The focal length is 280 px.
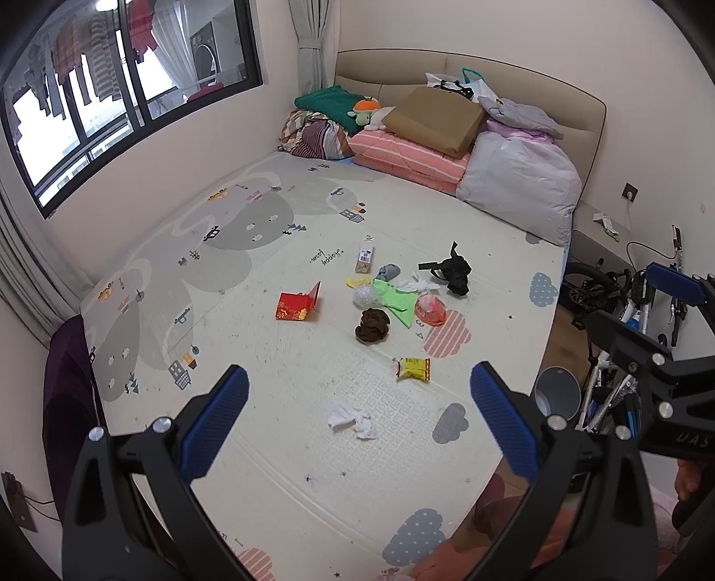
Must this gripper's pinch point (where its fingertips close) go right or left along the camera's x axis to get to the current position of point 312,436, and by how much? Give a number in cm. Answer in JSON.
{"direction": "left", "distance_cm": 10.5}

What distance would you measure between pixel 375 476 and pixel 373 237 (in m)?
0.731

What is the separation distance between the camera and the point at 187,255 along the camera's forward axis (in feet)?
3.175

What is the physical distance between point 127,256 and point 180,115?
32.06 inches

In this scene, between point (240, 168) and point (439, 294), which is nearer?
point (439, 294)

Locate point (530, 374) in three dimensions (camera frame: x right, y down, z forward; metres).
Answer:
(0.443, 0.218, 0.588)

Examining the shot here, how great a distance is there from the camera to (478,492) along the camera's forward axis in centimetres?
42.9

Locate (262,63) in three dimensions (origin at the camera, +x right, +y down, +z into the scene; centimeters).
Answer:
(-58.0, -136.3, 115.3)

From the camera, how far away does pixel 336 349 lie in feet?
2.236

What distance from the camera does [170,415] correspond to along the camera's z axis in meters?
0.557

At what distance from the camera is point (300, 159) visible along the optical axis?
1.430m

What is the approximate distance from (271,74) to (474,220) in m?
1.465

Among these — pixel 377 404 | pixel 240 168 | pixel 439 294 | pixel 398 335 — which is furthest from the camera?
pixel 240 168

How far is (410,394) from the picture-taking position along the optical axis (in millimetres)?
595

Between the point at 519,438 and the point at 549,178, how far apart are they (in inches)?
41.54

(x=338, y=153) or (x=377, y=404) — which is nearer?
(x=377, y=404)

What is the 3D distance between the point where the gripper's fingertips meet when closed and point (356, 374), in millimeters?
533

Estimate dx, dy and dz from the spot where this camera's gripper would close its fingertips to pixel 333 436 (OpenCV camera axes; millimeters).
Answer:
(-57, 288, 411)

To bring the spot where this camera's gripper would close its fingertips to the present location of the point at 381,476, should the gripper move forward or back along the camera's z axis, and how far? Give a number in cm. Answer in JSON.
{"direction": "forward", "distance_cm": 34.9}

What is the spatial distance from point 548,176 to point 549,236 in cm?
23.5

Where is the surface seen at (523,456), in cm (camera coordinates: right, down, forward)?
(5.5, 5.5, 6.7)

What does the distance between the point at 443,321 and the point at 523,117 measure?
34.57 inches

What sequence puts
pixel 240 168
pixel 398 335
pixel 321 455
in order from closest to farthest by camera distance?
pixel 321 455 < pixel 398 335 < pixel 240 168

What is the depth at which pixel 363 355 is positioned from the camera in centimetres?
66.6

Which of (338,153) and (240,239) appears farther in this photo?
(338,153)

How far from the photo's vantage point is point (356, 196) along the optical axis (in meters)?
1.110

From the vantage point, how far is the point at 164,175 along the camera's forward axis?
1.109 meters
